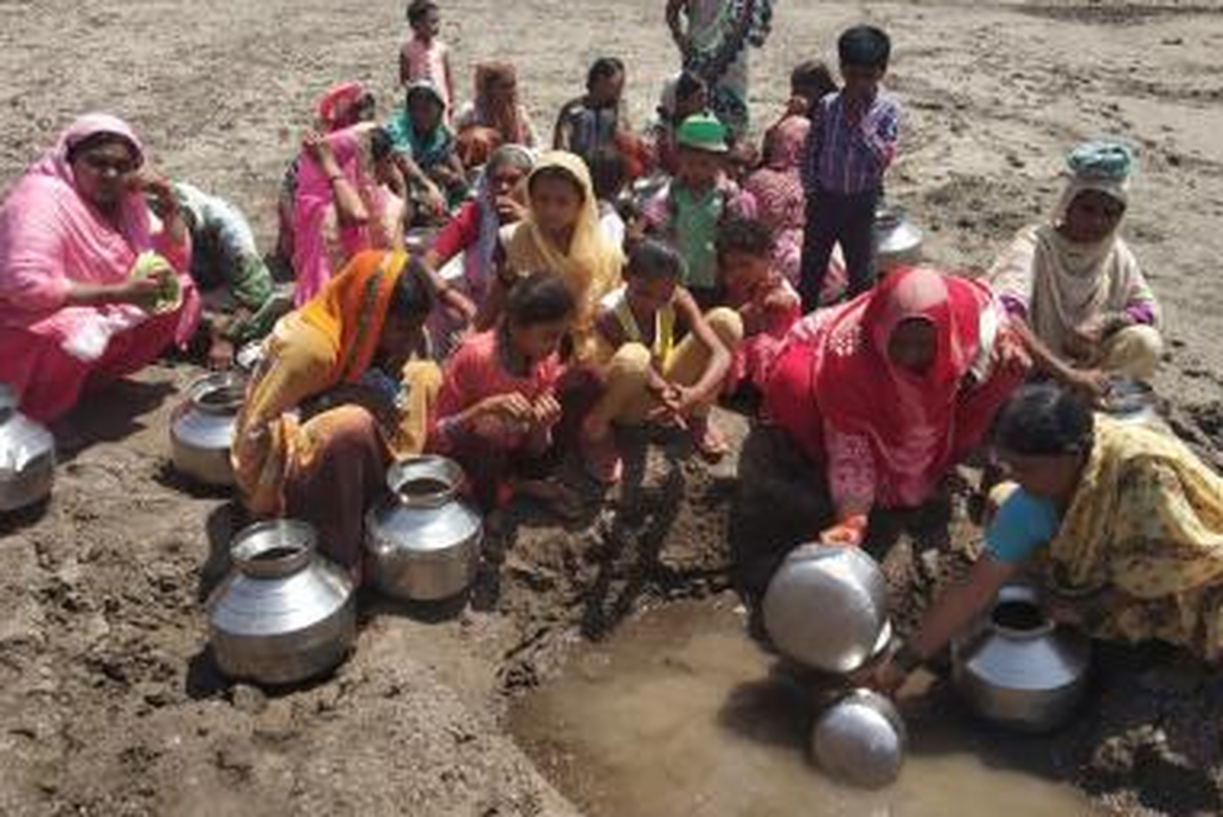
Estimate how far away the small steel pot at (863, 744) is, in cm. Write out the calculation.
Edge pixels: (858, 688), (858, 788)
Physical size ≈ 27.5 cm
Size in pixels = 788 - 688 = 100 px
Focal length ≈ 1170 px
Distance from the camera = focal length · physical size / size in pixels = 1170 · 27.5 / 100 = 321.8 cm
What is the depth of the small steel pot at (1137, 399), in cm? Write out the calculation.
Edge pixels: (1101, 405), (1164, 419)
Physical size ≈ 24.2 cm
Size in pixels = √((1164 - 1101)² + (419 - 405)²) = 65 px
Distance from the camera = focal length · physical size / size in pixels = 1170 · 24.2 / 65 = 435.6 cm
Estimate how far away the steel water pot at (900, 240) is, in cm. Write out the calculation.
Edge pixels: (883, 206), (882, 274)
Physical size ≈ 36.5 cm
Size in pixels = √((883 - 882)² + (274 - 206)²) = 68 px
Distance from the camera = focal length · physical size / size in pixels = 1170 · 36.5 / 68 = 628.0 cm
